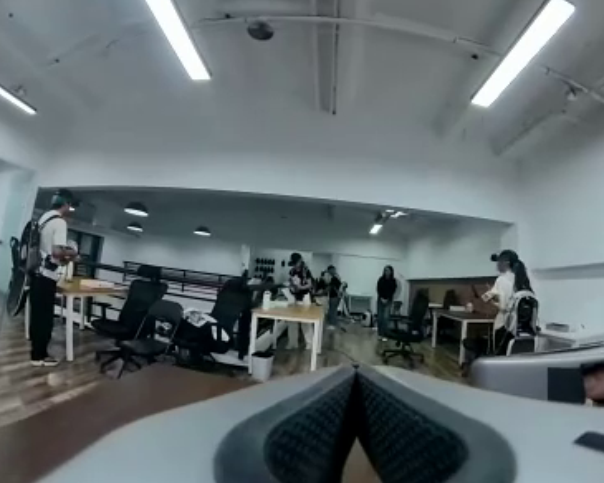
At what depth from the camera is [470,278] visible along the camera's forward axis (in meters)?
3.711

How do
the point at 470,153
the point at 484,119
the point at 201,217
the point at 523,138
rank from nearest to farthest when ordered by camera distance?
the point at 523,138 → the point at 484,119 → the point at 470,153 → the point at 201,217

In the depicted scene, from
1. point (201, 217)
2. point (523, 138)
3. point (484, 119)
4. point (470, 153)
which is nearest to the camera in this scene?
point (523, 138)

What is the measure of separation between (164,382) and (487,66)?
331.5 cm

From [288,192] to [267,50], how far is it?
1595 mm

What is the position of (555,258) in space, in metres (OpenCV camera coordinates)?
(2.765, 0.191, 1.897)

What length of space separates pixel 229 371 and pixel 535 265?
3.729 m

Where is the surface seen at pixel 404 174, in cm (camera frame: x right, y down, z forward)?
(122.9, -83.3, 281.2)

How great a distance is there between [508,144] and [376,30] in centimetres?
221.1

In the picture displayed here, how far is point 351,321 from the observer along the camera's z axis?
4.759m

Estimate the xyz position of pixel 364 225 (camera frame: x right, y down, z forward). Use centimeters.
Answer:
(118.7, -30.5, 463.3)

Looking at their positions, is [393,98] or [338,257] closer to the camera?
[393,98]

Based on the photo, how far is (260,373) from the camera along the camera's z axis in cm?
244.1

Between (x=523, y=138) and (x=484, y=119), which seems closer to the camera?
(x=523, y=138)

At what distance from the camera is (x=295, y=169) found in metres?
2.952

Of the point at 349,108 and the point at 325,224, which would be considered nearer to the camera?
the point at 349,108

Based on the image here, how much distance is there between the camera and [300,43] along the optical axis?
2.193 metres

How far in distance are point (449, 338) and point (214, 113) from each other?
5.421 metres

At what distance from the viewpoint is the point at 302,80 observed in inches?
106.44

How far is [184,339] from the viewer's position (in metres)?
2.139

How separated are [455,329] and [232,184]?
4483 millimetres

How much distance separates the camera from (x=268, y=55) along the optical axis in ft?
7.875

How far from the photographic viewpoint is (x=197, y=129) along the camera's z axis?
3.110m
